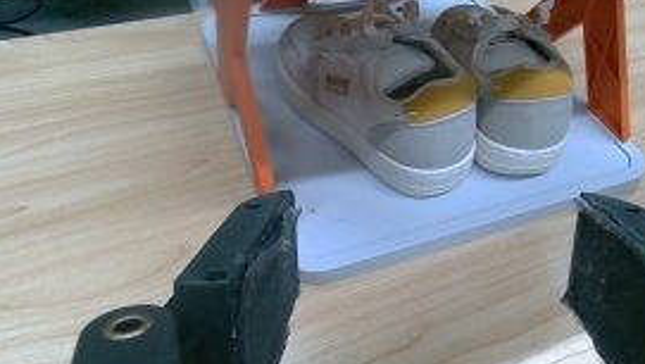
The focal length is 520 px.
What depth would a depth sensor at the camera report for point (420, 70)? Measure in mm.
The depth is 280 millimetres.
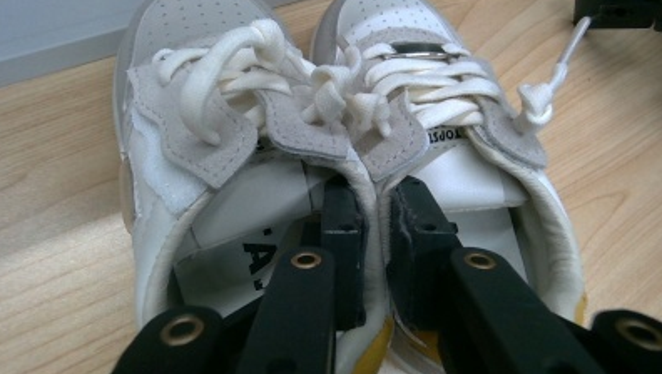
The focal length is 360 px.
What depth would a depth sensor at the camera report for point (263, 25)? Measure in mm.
The depth is 90 millimetres.
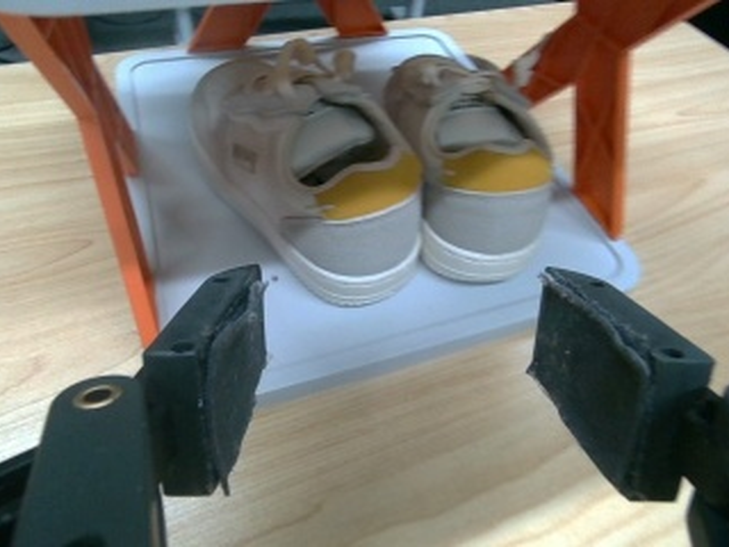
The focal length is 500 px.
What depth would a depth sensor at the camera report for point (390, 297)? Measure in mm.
The depth is 233 millimetres.
